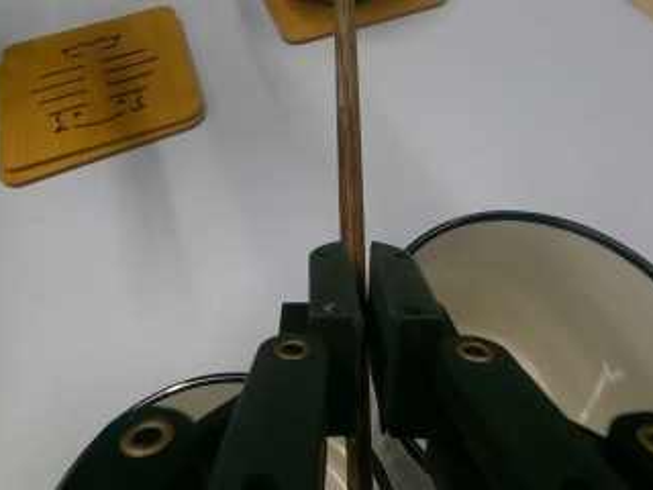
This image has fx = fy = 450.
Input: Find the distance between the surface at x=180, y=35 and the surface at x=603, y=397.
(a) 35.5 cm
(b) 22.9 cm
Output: (a)
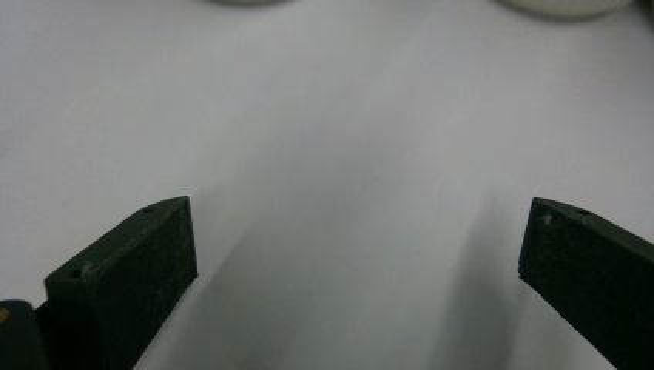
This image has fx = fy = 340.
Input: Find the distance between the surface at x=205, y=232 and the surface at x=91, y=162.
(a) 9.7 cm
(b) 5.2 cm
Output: (b)
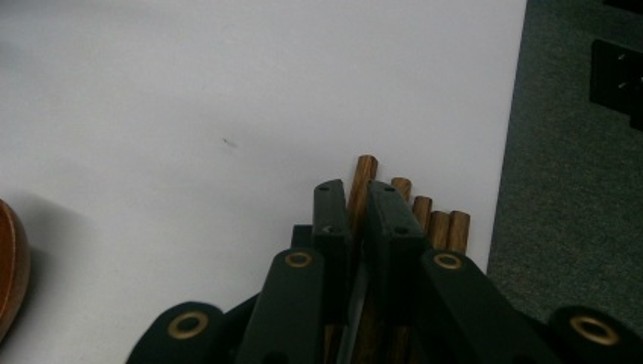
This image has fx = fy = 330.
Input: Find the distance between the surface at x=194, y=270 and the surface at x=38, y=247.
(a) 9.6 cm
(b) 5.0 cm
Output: (b)
